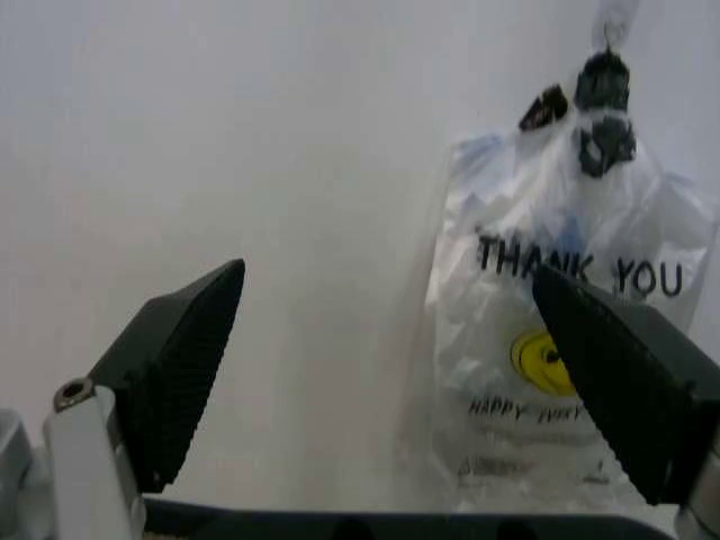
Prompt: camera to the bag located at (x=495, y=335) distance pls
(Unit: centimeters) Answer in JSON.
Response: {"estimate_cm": 42.9}

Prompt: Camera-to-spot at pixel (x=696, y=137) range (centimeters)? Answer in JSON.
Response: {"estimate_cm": 43.1}

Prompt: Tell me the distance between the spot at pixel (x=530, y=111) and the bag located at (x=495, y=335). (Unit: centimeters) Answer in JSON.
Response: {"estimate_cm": 19.8}

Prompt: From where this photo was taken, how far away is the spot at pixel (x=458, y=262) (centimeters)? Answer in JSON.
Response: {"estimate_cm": 42.8}

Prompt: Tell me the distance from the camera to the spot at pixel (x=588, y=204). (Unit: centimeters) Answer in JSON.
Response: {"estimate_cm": 40.6}

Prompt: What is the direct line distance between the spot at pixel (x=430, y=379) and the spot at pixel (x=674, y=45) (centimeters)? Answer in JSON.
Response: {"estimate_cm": 39.1}

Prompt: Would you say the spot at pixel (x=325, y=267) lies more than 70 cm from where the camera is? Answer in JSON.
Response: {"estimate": false}

